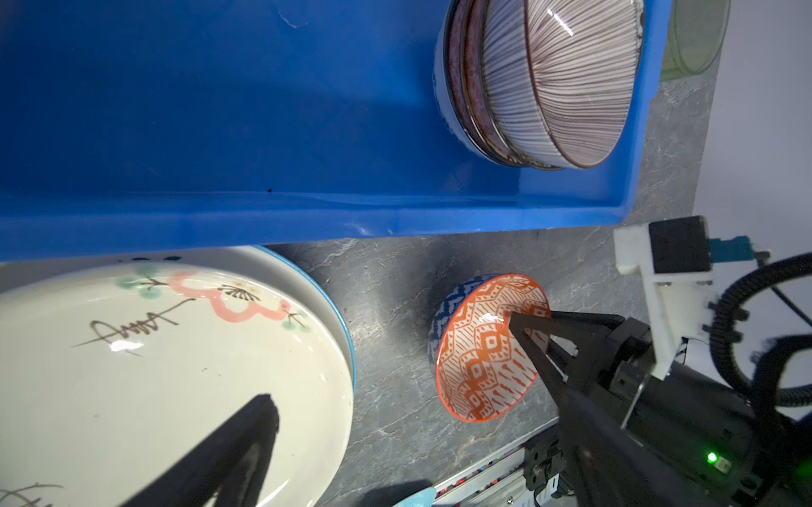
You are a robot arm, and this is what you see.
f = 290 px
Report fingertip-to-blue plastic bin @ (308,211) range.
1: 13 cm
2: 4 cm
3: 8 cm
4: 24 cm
3
